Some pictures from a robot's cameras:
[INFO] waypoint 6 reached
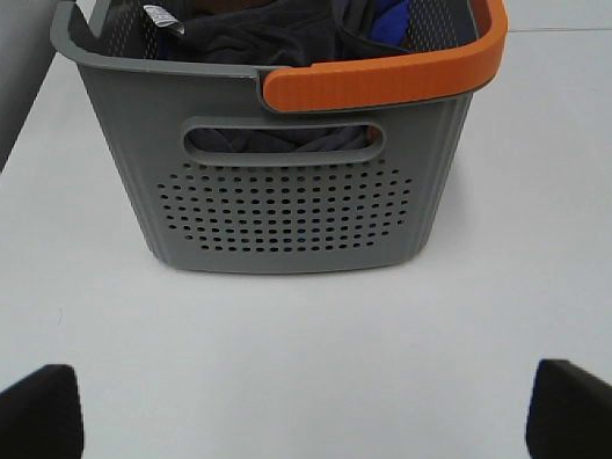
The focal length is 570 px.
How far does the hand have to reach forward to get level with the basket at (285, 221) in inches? roughly 11.1 inches
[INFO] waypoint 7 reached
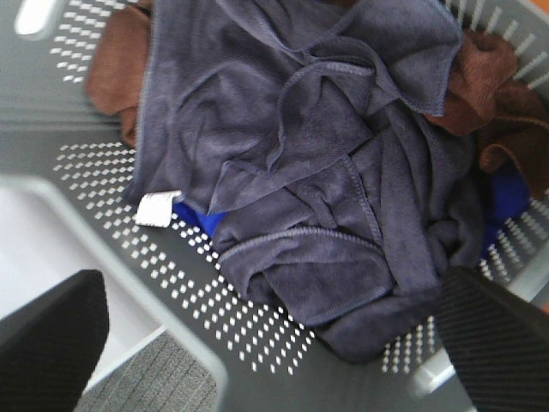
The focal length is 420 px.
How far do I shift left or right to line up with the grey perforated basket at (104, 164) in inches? left 5.6 inches
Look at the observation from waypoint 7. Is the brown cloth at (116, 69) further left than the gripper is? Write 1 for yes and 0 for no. 1
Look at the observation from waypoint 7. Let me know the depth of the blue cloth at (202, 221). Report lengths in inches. roughly 14.4 inches
